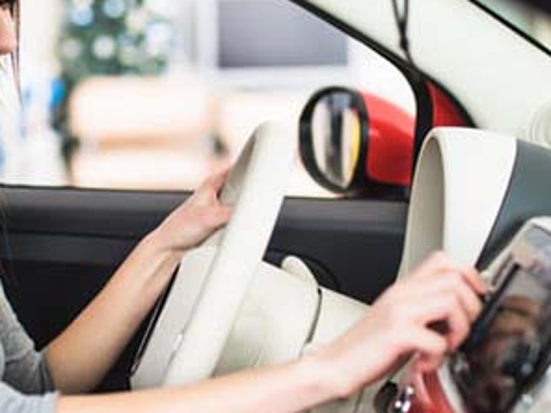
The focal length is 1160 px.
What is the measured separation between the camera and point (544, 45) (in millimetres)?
1707

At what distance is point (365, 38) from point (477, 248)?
0.78 metres

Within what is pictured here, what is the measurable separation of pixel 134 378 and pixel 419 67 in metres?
0.79

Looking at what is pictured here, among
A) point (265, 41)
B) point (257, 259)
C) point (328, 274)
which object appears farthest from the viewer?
point (265, 41)

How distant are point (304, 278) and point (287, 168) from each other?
23 cm

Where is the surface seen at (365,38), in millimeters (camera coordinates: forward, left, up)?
(1832, -138, 260)

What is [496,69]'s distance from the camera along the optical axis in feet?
5.74

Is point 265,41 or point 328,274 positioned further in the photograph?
point 265,41

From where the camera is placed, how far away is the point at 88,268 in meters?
1.90

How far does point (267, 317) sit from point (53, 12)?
285 inches

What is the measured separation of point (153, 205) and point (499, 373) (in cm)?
121

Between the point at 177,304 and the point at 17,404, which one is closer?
the point at 17,404

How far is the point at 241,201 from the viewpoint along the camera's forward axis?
3.55 ft

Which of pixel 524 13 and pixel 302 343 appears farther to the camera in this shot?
pixel 302 343

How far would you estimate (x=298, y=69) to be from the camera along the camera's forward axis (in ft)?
31.5

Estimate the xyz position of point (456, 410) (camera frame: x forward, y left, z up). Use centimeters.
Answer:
(84, -13, -15)

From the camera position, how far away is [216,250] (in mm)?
1137

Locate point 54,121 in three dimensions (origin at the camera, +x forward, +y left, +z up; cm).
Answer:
(737, 141, 54)

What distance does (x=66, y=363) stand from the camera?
4.81 ft

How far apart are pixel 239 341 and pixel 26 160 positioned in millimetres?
5902

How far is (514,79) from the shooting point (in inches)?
68.9

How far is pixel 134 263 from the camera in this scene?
4.71 ft

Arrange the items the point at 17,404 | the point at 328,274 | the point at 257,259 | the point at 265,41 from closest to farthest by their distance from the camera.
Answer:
1. the point at 17,404
2. the point at 257,259
3. the point at 328,274
4. the point at 265,41
